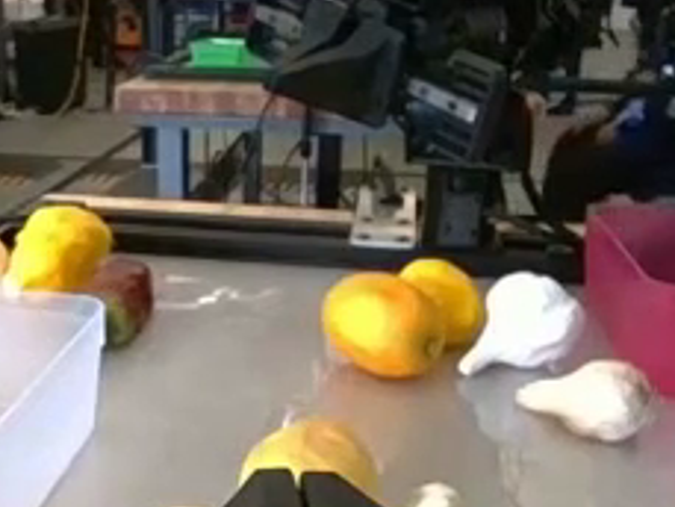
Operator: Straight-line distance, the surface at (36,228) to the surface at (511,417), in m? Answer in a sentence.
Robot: Taking depth into account, the surface at (36,228) and the surface at (511,417) are 0.352 m apart.
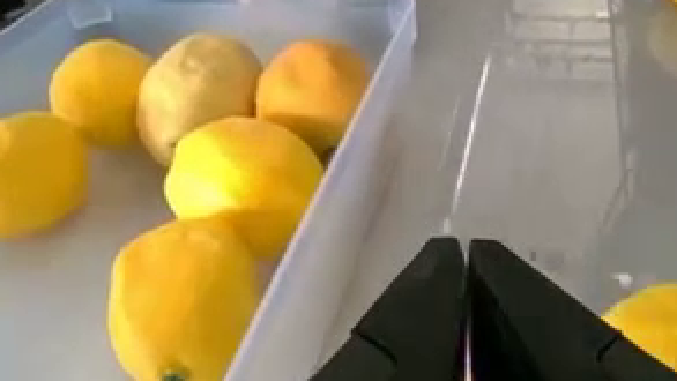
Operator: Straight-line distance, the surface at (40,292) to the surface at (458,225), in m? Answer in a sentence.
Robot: Taking depth into account, the surface at (40,292) and the surface at (458,225) are 0.166 m apart.
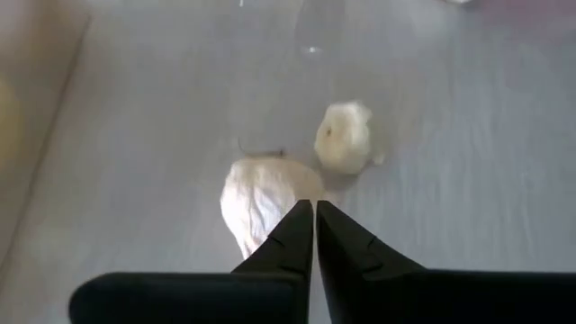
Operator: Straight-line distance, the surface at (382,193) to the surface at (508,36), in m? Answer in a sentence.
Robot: Taking depth into account, the surface at (382,193) and the surface at (508,36) are 0.148 m apart.
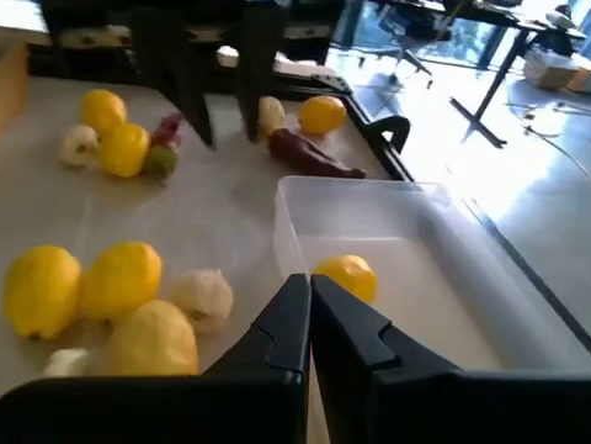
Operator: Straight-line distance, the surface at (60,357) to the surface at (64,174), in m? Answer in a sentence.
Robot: Taking depth into account, the surface at (60,357) and the surface at (64,174) are 0.232 m apart.
